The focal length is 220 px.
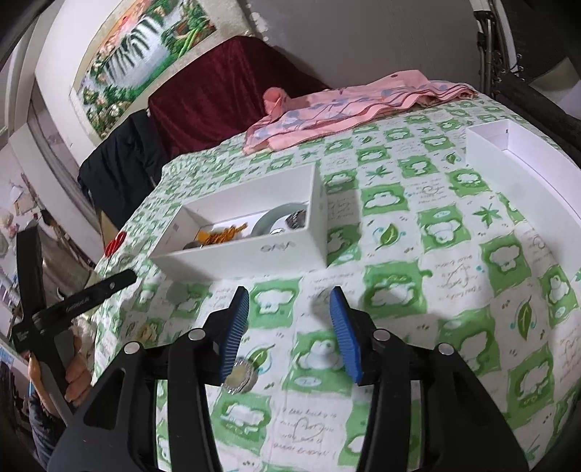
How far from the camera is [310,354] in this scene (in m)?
0.129

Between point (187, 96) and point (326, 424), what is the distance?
767 millimetres

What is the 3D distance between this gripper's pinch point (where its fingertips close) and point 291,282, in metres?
0.048

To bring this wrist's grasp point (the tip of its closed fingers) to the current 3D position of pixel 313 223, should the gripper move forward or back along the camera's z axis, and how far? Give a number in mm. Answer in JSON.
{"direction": "forward", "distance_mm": 31}

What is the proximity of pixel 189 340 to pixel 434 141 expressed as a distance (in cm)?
33.0

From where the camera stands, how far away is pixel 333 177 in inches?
10.15

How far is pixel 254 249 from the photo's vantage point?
0.169 metres

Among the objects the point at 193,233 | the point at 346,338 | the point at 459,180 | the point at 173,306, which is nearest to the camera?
the point at 346,338

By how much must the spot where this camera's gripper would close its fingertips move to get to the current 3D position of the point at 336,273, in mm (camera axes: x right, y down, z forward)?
(35, -10, 35)

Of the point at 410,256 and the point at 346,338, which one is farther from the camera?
the point at 410,256

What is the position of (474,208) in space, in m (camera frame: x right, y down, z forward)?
(0.162, -0.025, 0.143)

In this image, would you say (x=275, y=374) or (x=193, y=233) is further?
(x=193, y=233)

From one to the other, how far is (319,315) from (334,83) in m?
0.748

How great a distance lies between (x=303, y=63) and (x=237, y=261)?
2.373 feet

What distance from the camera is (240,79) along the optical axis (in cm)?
47.3

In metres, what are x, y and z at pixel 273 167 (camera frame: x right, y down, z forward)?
(-0.024, -0.110, 0.340)

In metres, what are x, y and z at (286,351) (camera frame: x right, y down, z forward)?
(-0.001, 0.076, 0.137)

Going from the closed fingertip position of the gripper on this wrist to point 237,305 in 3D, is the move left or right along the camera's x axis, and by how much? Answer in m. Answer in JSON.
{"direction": "left", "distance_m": 0.025}

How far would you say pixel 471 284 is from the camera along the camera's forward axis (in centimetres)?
10.9

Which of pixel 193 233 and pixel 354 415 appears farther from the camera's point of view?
pixel 193 233

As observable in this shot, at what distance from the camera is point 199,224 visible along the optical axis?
0.964 feet

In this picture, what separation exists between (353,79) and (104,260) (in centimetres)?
90.7

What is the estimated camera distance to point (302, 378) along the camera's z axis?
4.68 inches

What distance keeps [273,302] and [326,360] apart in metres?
0.065

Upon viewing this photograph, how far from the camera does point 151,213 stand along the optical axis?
1.525 ft

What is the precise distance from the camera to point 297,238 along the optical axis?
15.4 cm

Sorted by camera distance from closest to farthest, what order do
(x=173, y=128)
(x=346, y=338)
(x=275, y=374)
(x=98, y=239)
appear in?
(x=346, y=338) < (x=275, y=374) < (x=173, y=128) < (x=98, y=239)
